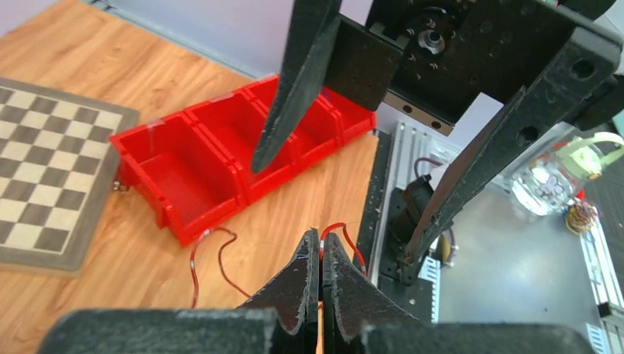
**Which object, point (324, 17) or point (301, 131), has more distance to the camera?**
point (301, 131)

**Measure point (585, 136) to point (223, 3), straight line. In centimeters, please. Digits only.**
80.8

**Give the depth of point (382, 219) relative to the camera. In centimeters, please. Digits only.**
71.8

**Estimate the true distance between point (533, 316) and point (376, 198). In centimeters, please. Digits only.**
37.1

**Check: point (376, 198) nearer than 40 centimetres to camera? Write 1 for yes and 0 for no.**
0

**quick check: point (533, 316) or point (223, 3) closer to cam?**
point (533, 316)

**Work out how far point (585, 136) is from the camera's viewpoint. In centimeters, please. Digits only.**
77.6

